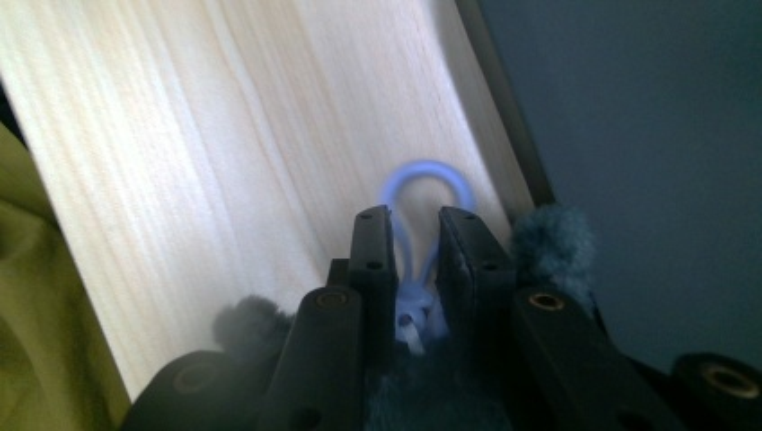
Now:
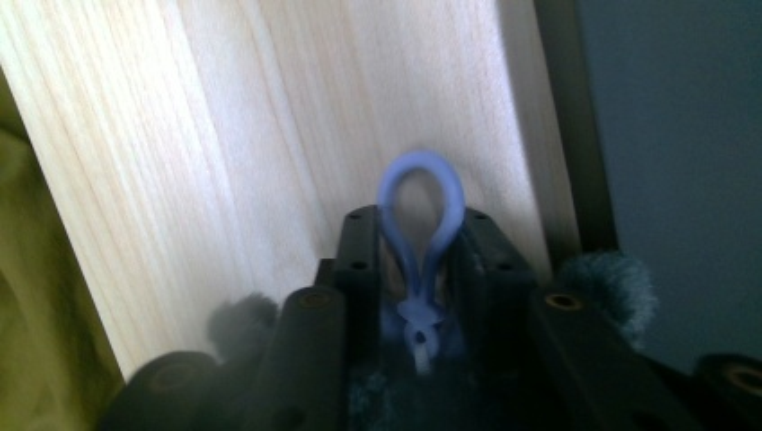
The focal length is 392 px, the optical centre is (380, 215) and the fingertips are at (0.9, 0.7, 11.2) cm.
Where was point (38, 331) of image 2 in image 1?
[53, 395]
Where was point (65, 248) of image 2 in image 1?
[79, 311]
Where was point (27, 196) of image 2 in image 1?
[43, 265]
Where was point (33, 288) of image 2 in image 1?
[48, 351]
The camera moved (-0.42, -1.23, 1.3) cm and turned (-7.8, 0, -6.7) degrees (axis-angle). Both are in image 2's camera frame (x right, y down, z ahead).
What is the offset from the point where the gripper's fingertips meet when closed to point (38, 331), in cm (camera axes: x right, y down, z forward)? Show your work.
In image 1: (53, 395)
Lens distortion: small
Corrected for the turn = (53, 395) rotated by (7.8, 0, 6.7) degrees = (53, 297)
Shift in y = 297 - 331 = -34 px
Pixels from centre = 297 - 215 = 82 px
Depth = (focal length · move down - pixels from centre · move ahead) / shift = (392 · (-1.23) - 82 · 1.3) / (-34) = (-482.16 - 106.6) / (-34) = -588.76 / (-34) = 17.3 cm
Right of the camera = (x - centre x) · depth / focal length = (38 - 380) · 17.3 / 392 = -15.1 cm
Down from the camera = (y - centre y) · depth / focal length = (331 - 215) · 17.3 / 392 = 5.1 cm
Offset = (right, down, depth) - fingertips = (-15.1, 5.1, 17.3) - (0.9, 0.7, 11.2) = (-16.0, 4.4, 6.1) cm
Is that point where the fingertips would close? no
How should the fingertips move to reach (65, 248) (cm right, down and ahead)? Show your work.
In image 1: (79, 311)
Lens distortion: small
Corrected for the turn = (79, 311) rotated by (7.8, 0, 6.7) degrees = (78, 221)
Shift in y = 221 - 248 = -27 px
Pixels from centre = 221 - 215 = 6 px
Depth = (focal length · move down - pixels from centre · move ahead) / shift = (392 · (-1.23) - 6 · 1.3) / (-27) = (-482.16 - 7.8) / (-27) = -489.96 / (-27) = 18.1 cm
Right of the camera ≈ -14.7 cm
Down from the camera ≈ 1.6 cm
Offset = (right, down, depth) - fingertips = (-14.7, 1.6, 18.1) - (0.9, 0.7, 11.2) = (-15.6, 0.9, 6.9) cm
Is that point where the fingertips would close? no
